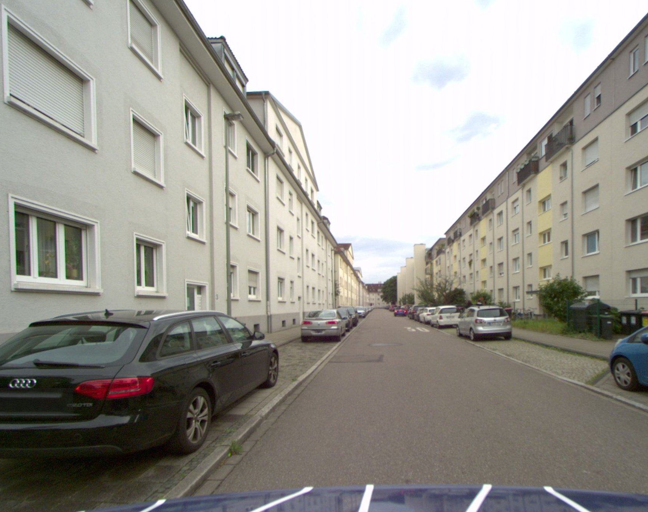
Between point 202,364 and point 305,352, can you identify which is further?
point 305,352

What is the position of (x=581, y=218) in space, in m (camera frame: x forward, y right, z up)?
(21.10, 16.74, 2.54)

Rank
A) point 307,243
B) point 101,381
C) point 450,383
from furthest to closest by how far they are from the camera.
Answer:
1. point 307,243
2. point 450,383
3. point 101,381

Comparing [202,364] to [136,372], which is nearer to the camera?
[136,372]

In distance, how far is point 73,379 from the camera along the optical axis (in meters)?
2.96

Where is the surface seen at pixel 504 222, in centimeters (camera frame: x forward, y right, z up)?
(3486, 1892, 352)

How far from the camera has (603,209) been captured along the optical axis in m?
18.8

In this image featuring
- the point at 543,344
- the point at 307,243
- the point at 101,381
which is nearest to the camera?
the point at 101,381

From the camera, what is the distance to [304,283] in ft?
93.1

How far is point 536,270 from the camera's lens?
27.0 metres

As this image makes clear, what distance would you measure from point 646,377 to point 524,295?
2771cm

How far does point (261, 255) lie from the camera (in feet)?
62.9

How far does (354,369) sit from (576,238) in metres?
20.9

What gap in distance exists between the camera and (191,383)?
3.63m

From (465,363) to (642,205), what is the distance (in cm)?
1466

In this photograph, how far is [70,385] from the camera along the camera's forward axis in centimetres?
299

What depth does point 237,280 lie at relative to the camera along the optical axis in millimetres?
15688

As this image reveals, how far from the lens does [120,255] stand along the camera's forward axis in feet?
29.9

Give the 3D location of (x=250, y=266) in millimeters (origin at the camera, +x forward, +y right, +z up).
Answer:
(17287, -3361, -572)

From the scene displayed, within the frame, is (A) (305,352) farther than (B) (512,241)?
No

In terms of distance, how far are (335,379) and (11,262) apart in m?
6.15

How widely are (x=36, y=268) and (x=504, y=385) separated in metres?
9.64

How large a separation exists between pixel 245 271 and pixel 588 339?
14.8m
